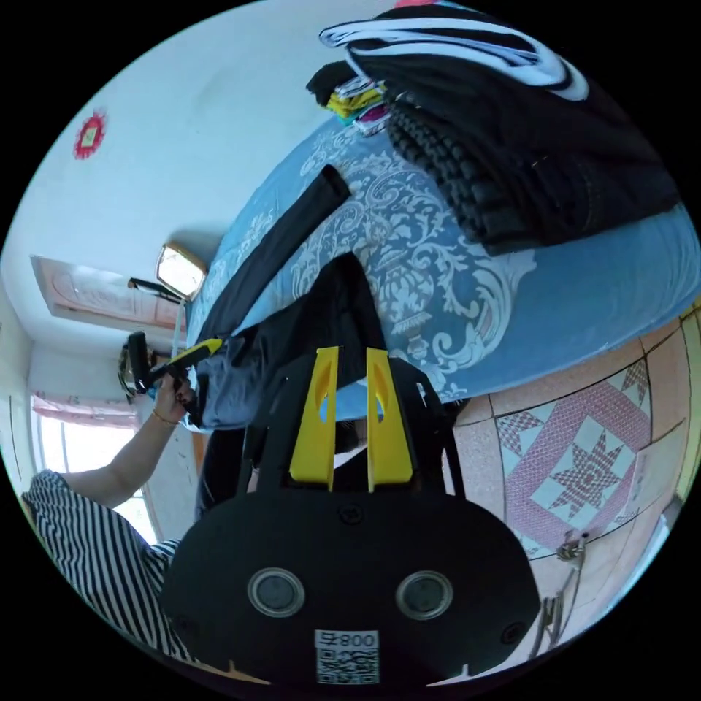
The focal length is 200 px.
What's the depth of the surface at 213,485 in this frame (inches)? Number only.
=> 15.1
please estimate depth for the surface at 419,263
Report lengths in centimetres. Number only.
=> 19.8
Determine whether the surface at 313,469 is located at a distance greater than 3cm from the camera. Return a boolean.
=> True
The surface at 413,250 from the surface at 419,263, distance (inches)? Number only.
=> 0.8
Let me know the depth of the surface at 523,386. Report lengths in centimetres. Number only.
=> 49.3
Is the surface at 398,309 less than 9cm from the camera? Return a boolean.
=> False
